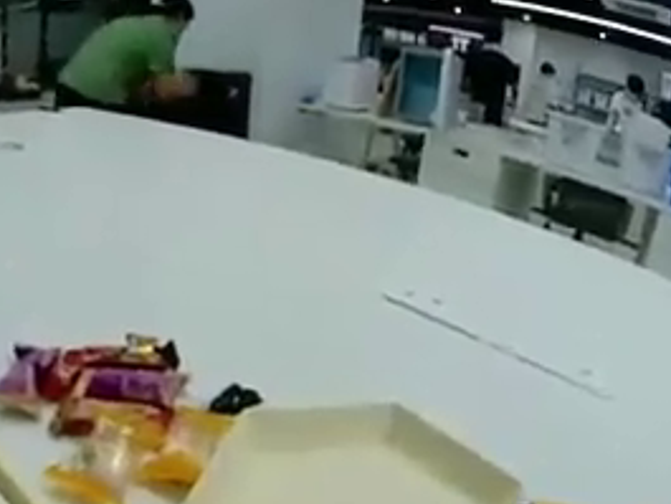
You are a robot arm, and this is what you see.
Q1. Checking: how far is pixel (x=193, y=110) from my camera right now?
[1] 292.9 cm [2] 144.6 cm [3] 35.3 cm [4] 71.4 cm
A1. [1] 292.9 cm

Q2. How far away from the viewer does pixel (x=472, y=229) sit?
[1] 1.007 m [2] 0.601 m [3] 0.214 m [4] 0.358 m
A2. [1] 1.007 m

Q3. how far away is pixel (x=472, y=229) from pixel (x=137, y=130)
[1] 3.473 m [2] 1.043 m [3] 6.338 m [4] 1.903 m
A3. [2] 1.043 m

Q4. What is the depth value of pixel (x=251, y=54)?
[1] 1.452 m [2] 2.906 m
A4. [2] 2.906 m

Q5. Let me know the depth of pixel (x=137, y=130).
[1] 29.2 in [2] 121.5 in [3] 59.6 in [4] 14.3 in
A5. [3] 59.6 in

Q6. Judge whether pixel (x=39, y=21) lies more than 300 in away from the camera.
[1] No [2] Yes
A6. [1] No

